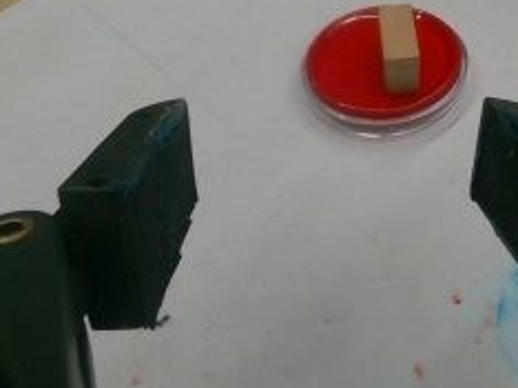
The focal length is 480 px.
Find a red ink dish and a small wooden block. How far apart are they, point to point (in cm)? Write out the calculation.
Red ink dish: at (350, 96), depth ≈ 22.5 cm
Small wooden block: at (397, 14), depth ≈ 21.7 cm
Offset in the image plane ≈ 4.1 cm
Depth offset = 22.5 - 21.7 = 0.8 cm
Distance = sqrt(offset in the image plane^2 + depth offset^2) = sqrt(4.1^2 + 0.8^2) = 4.2 cm
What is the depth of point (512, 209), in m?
0.096
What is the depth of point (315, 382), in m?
0.169
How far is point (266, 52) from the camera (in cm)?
27.3
